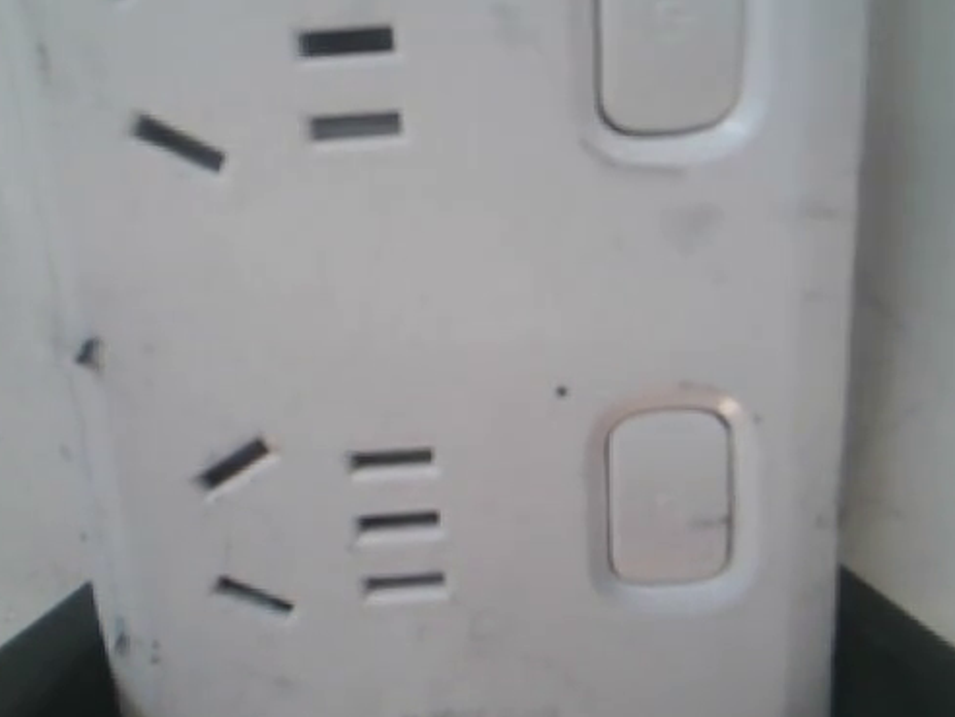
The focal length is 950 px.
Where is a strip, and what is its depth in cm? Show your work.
Location: (468, 325)
Edges: (76, 402), (845, 402)
Size in the image = 845 - 76 = 769 px
Physical size ≈ 5.6 cm
Distance from the camera = focal length * physical size / size in the image = 950 * 5.6 / 769 = 6.9 cm
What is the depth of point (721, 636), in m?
0.074
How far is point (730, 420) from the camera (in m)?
0.071
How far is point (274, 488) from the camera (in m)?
0.069
